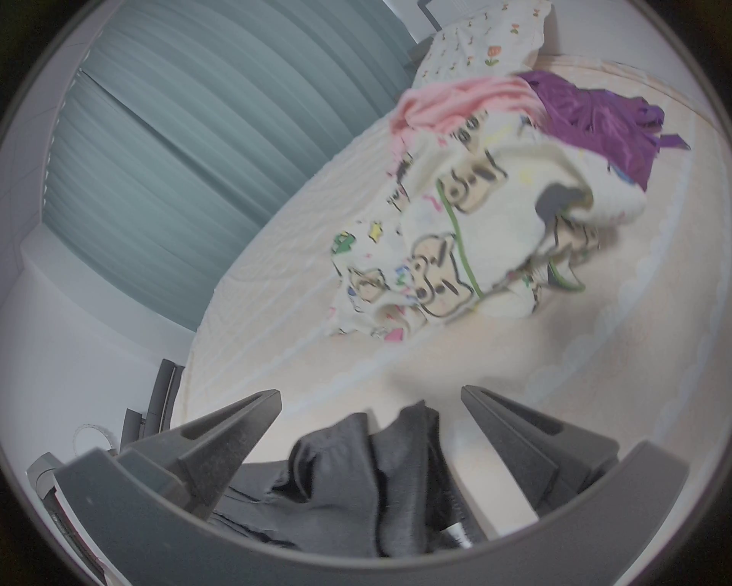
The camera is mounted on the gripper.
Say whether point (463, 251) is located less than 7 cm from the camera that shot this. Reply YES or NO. NO
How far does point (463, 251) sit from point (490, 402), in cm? About 7.7 cm
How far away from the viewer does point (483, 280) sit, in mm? About 98 mm
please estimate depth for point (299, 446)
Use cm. About 14.9 cm
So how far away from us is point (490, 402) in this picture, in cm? About 6.8 cm
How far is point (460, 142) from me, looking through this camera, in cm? About 10.4 cm
